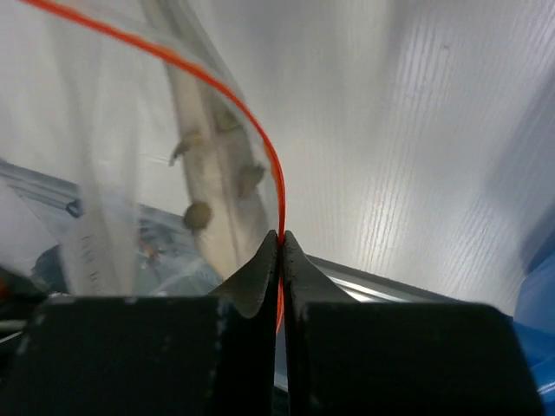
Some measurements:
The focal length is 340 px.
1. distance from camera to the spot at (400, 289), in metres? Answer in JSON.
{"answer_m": 0.379}
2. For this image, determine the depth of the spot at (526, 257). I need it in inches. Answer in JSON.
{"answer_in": 11.1}
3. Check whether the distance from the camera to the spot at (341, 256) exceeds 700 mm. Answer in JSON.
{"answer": false}
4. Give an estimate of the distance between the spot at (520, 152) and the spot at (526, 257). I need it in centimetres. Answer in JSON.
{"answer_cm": 10.8}
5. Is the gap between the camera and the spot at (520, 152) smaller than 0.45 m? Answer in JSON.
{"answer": true}
